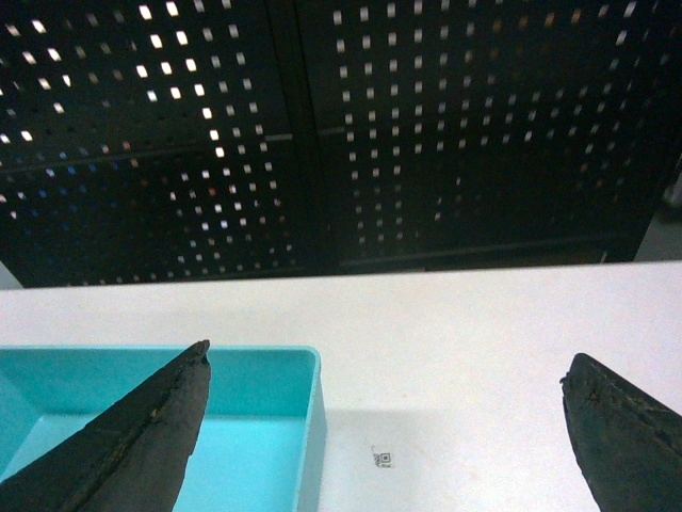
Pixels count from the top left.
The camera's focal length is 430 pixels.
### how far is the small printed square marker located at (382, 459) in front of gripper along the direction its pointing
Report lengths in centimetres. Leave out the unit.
15.9

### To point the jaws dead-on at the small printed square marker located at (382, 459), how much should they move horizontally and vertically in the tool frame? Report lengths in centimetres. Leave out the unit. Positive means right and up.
1.7, -26.1

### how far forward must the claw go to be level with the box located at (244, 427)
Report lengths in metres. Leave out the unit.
0.193

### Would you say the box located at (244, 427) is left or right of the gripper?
left

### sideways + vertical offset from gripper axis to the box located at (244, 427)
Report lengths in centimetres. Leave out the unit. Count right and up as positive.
-11.1, -26.5

